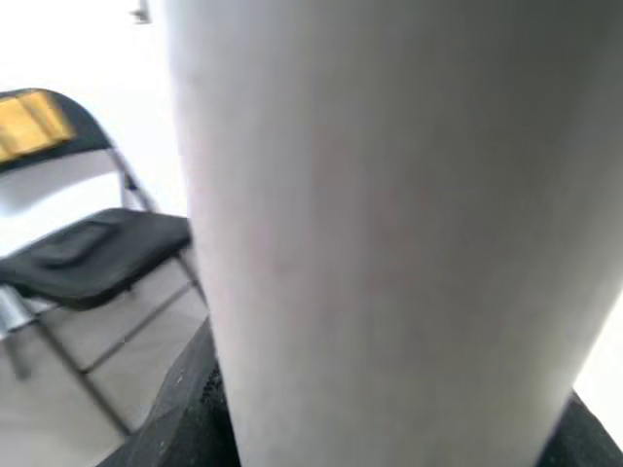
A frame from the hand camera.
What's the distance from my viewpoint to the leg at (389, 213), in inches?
1.5 in.
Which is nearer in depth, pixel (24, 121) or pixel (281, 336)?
Pixel (281, 336).
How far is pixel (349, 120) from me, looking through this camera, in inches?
1.4 in.
